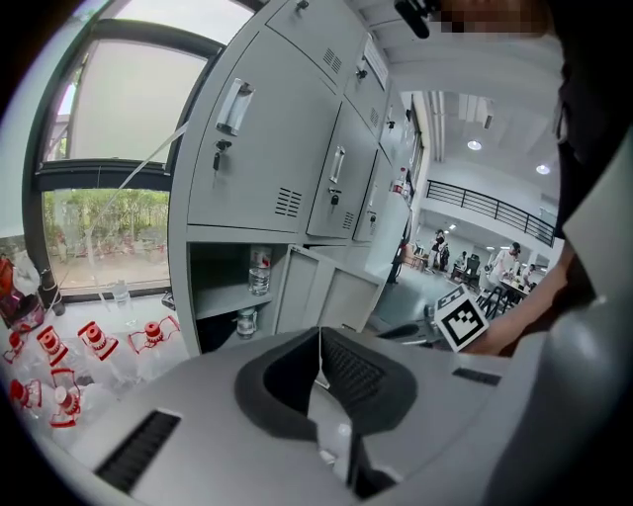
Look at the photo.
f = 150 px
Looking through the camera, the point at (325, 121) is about 32.2 cm away.
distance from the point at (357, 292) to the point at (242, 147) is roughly 38.9 cm
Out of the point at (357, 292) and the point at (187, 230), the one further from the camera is the point at (357, 292).
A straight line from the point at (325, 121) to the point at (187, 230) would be 41.5 cm long.
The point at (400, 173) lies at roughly 89.0 cm from the camera.
